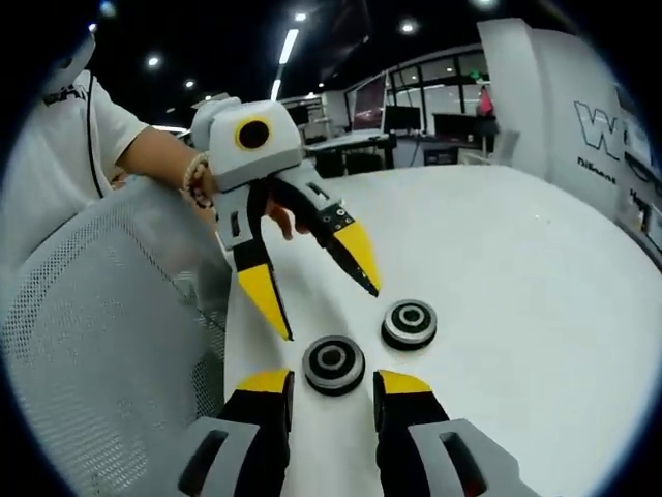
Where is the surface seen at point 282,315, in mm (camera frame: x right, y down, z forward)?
(-29, 28, 118)

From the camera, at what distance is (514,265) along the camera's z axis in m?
0.207

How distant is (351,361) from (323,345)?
2.4 cm

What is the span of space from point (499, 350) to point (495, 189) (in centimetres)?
51.2

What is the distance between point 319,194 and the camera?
158mm

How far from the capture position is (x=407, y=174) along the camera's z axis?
22.96 inches

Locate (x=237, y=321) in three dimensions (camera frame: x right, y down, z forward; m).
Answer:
(-0.097, 0.057, 0.200)

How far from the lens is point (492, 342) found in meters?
0.139

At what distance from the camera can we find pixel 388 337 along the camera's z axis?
156 mm

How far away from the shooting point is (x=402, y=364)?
14.4cm

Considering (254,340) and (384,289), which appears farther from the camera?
(384,289)

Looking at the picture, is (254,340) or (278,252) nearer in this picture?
(254,340)

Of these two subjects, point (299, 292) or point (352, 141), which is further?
point (352, 141)

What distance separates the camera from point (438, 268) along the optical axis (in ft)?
0.744

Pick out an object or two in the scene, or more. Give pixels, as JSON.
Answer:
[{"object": "black rubber ring", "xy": [333, 392]}]

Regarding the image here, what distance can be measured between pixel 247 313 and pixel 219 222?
104 mm

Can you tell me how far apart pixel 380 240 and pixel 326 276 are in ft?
0.317

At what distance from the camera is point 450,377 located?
12.6 centimetres
